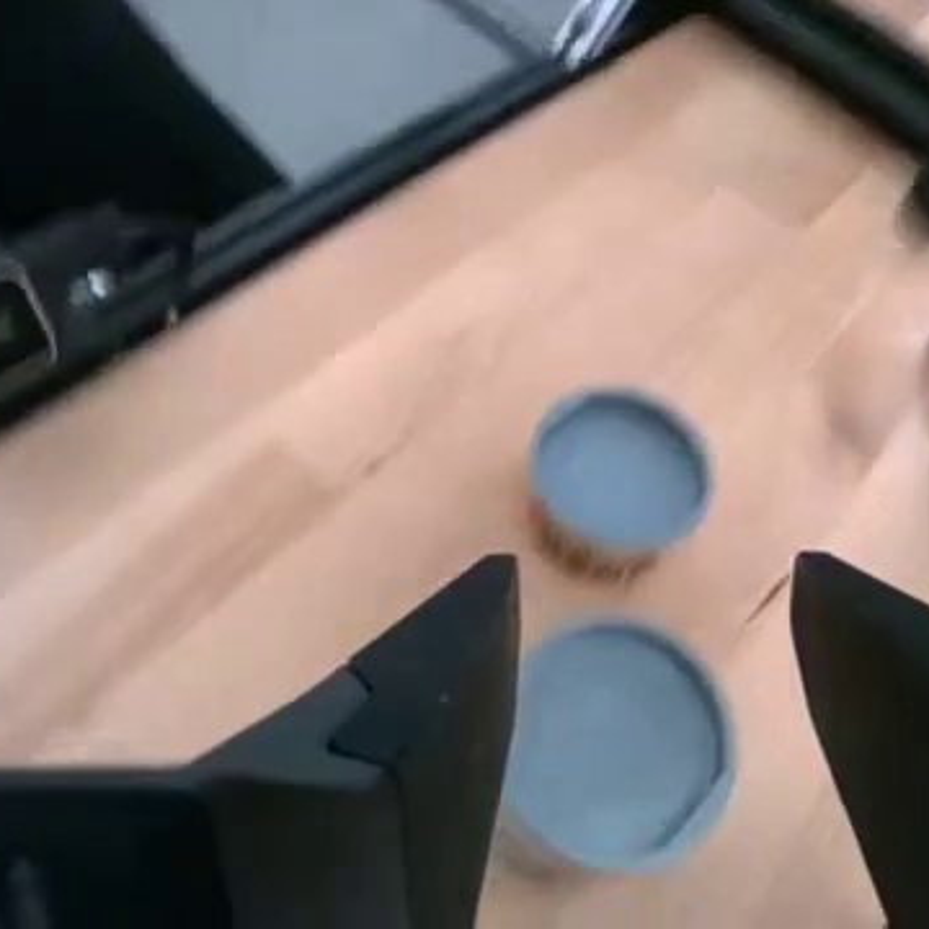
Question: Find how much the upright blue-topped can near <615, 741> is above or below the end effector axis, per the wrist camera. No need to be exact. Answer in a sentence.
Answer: In the tool frame, the up-or-down offset from the tool line to the upright blue-topped can near <615, 741> is 91 mm down.

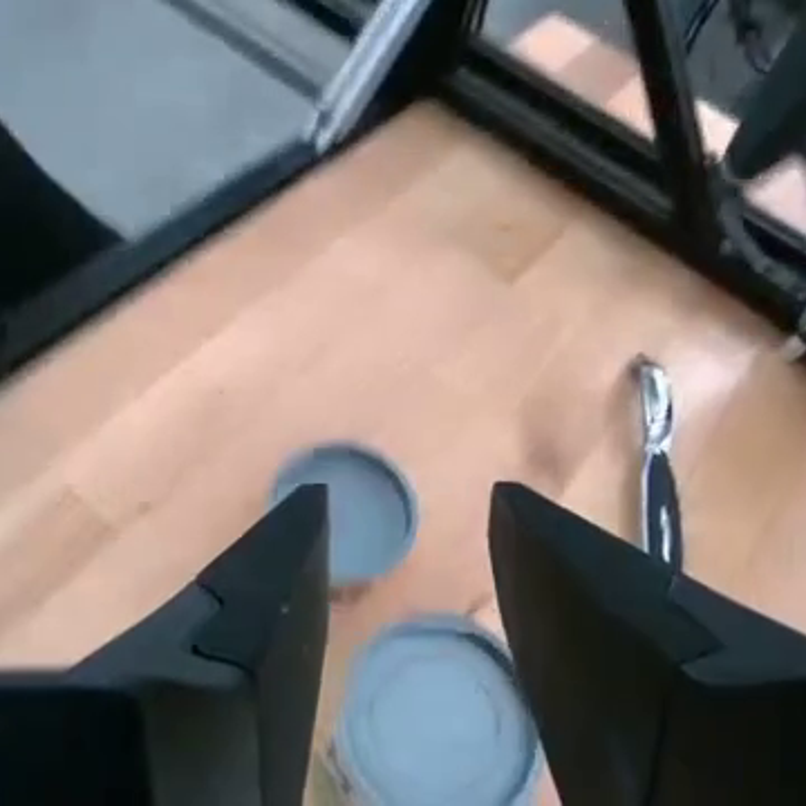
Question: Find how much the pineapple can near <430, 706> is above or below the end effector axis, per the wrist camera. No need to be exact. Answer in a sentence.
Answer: In the tool frame, the up-or-down offset from the tool line to the pineapple can near <430, 706> is 109 mm down.

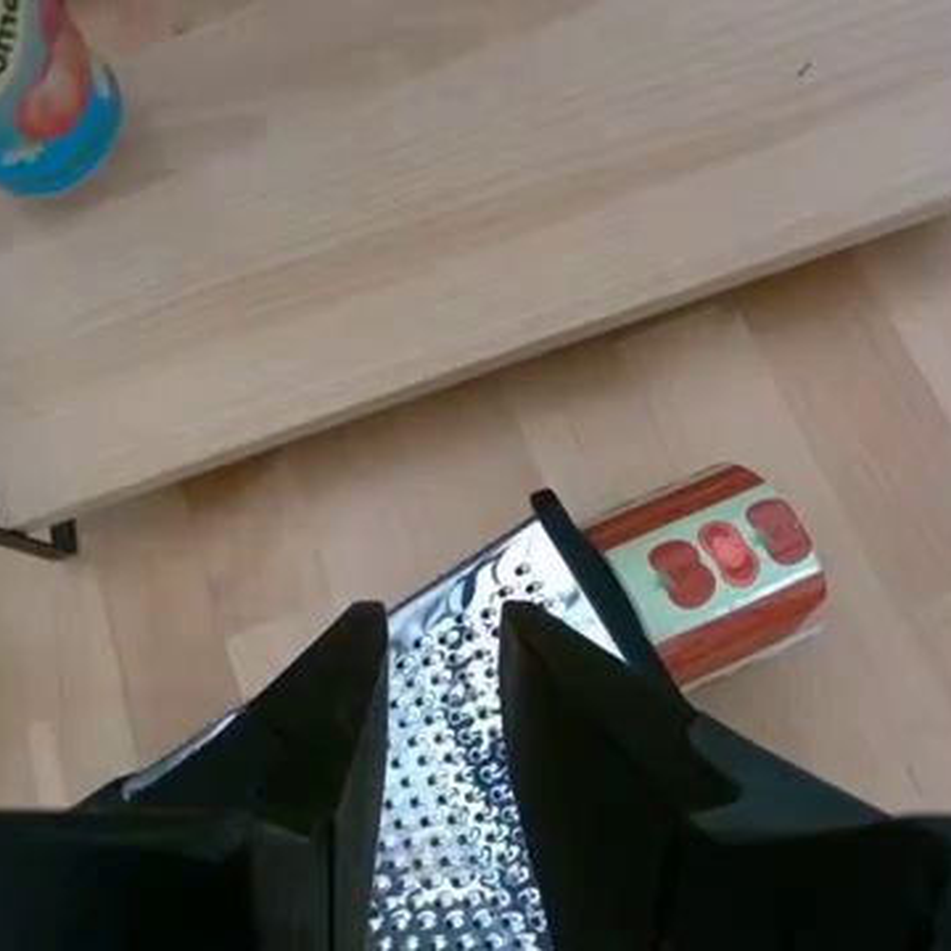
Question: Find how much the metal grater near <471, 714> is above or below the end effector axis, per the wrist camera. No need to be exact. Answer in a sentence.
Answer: In the tool frame, the up-or-down offset from the tool line to the metal grater near <471, 714> is 93 mm down.

